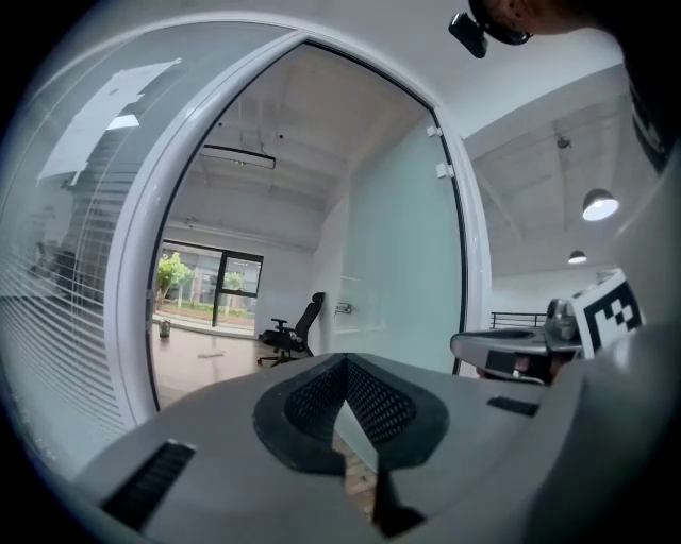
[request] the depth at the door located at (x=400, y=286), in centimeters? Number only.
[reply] 82.6
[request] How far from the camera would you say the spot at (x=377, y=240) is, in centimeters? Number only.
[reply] 105.3
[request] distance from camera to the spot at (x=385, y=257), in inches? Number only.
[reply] 37.6
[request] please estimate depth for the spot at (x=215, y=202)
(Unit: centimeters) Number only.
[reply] 284.6
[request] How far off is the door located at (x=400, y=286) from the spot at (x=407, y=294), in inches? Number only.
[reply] 2.5
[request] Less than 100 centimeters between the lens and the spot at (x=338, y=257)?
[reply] no
